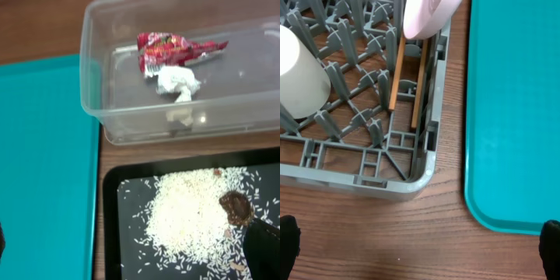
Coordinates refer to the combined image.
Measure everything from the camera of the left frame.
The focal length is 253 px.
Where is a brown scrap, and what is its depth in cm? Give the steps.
Pixel: (235, 206)
Opposite edges: (227, 213), (249, 202)
Size in the image = sqrt((249 - 227)^2 + (213 - 202)^2) = 25 px
Actual size: about 2.9 cm
Distance from the camera = focal length * actual size / size in the image = 253 * 2.9 / 25 = 29.3 cm
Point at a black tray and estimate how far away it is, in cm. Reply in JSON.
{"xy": [113, 225], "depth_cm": 33.1}
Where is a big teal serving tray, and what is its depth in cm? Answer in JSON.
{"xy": [8, 155], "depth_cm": 41.5}
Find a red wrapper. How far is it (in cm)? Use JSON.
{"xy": [175, 50], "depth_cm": 38.0}
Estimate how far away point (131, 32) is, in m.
0.408
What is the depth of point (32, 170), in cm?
39.6
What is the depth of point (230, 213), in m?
0.303
